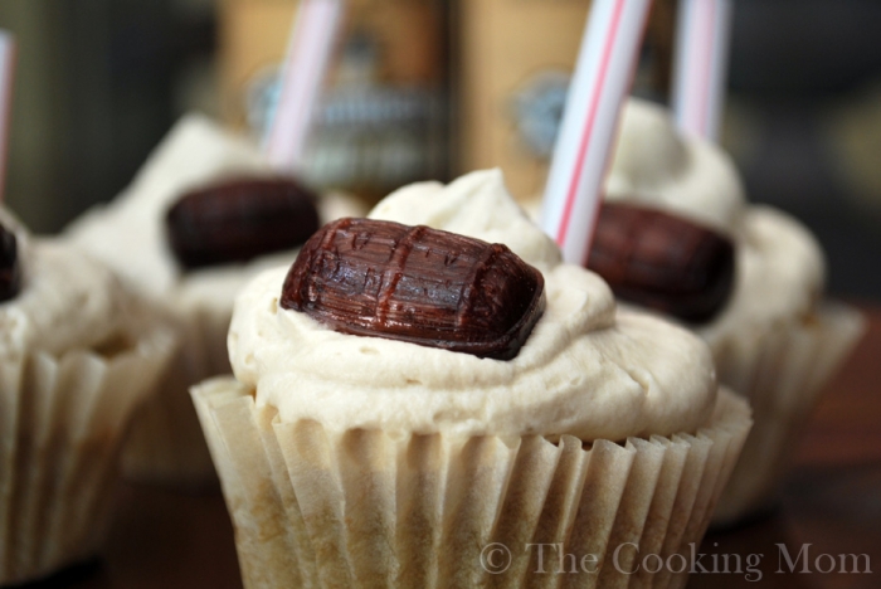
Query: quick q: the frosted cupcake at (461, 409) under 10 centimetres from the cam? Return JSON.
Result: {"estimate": false}
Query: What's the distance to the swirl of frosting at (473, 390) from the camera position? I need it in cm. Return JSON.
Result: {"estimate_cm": 18.5}
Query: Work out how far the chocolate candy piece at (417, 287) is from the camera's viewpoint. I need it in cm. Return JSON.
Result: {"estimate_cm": 18.9}
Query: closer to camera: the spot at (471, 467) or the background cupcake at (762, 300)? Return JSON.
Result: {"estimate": "spot at (471, 467)"}
